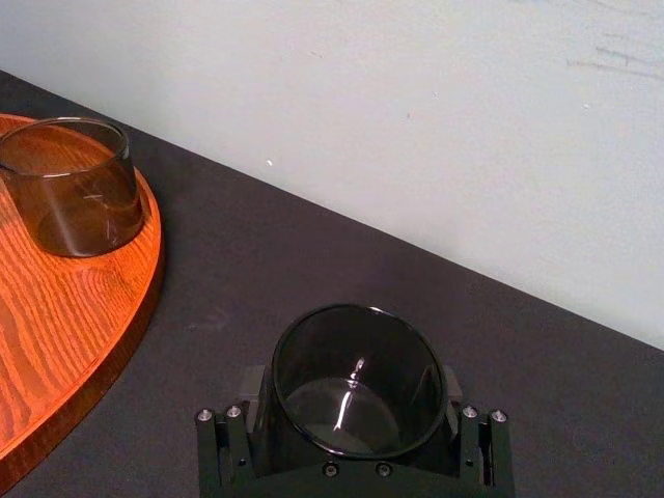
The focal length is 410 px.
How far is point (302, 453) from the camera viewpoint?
145mm

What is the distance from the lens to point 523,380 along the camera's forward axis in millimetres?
234

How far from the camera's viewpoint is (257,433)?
149 mm

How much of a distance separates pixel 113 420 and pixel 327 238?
177 millimetres

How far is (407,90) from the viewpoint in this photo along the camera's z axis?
25.7cm

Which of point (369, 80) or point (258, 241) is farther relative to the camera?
point (258, 241)

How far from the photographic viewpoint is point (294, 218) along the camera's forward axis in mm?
318

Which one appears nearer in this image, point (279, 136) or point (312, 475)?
point (312, 475)

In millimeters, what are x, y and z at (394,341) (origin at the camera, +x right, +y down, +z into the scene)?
(27, 38, 181)

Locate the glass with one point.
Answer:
[353, 374]

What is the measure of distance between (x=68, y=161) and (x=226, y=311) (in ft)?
0.47

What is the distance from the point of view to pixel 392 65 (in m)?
0.25

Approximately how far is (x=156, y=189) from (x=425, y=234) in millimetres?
214

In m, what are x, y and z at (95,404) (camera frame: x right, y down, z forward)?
(-0.112, 0.070, 0.190)

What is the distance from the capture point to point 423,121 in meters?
0.26

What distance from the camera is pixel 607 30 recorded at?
197 mm

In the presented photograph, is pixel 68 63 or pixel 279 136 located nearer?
pixel 279 136

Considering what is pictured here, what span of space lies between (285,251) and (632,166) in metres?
0.21
